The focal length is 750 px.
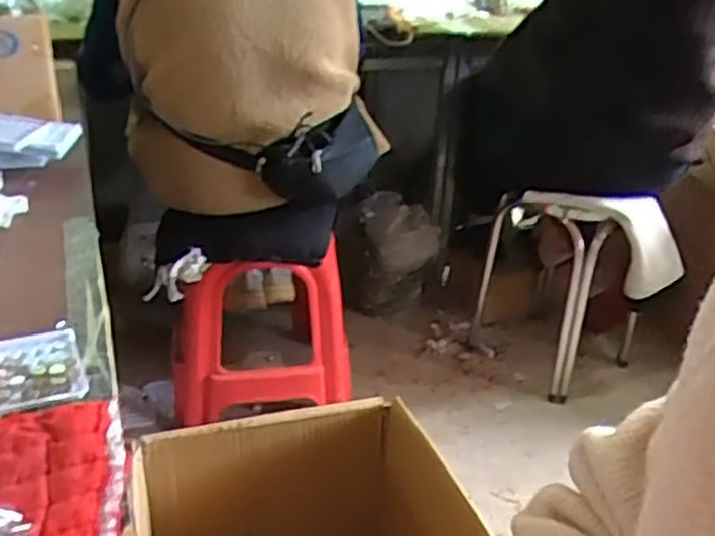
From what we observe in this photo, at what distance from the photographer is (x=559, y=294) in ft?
7.061

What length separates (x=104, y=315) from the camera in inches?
25.84

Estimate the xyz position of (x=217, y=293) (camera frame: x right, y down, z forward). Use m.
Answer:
(-0.272, 0.050, 1.459)

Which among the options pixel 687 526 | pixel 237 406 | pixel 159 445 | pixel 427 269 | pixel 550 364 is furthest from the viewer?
pixel 427 269

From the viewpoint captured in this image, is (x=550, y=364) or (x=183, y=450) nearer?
(x=183, y=450)

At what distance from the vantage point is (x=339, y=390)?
168.7 centimetres

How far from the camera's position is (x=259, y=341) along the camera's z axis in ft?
6.199

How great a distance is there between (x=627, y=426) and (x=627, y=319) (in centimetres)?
167.9

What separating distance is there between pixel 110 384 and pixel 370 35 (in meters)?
1.344

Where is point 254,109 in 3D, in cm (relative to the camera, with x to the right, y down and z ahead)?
(-17.6, -27.1, 128.5)

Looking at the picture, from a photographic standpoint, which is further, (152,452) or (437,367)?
(437,367)

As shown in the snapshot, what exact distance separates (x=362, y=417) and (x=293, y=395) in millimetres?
689

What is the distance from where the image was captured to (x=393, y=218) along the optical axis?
2.093m

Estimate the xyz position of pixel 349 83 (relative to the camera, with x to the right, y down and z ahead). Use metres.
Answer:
(-0.016, -0.355, 1.447)

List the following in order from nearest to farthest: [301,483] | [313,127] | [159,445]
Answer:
[159,445]
[301,483]
[313,127]

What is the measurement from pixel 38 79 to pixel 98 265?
47.3 cm

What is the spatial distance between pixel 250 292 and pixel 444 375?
523mm

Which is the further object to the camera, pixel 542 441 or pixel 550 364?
pixel 550 364

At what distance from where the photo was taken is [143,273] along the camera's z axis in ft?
7.347

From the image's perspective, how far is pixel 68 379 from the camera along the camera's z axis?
1.822 feet

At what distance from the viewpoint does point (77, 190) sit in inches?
35.48

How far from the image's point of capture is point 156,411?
1.654 metres

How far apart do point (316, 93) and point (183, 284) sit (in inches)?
16.95
